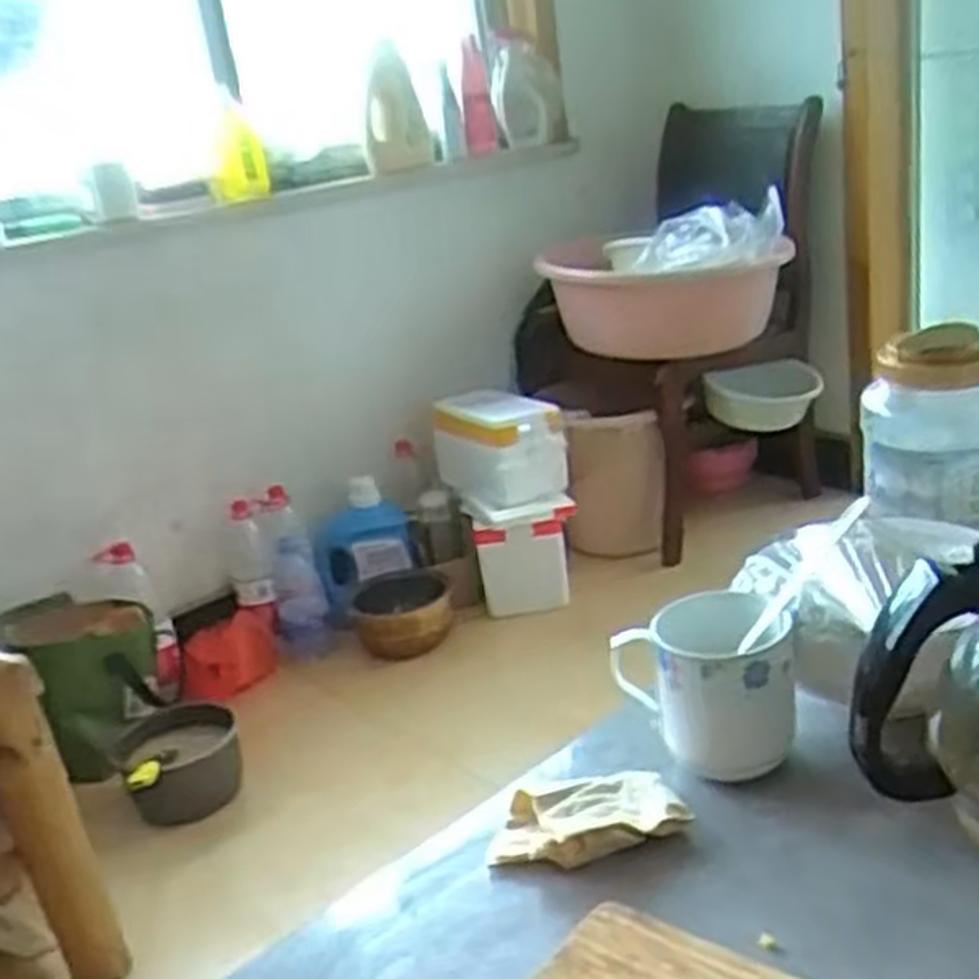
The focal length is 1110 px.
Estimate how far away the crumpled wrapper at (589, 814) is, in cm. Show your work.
Edges: (489, 846), (691, 815)
Actual size ≈ 11.2 cm
Size in the image = √((691 - 489)² + (846 - 815)²) = 204 px
Depth = focal length · actual size / size in the image = 1110 · 11.2 / 204 = 60.9 cm
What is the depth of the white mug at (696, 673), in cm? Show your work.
Edges: (716, 590), (716, 784)
Actual size ≈ 11.4 cm
Size in the image = 784 - 590 = 194 px
Depth = focal length · actual size / size in the image = 1110 · 11.4 / 194 = 65.2 cm
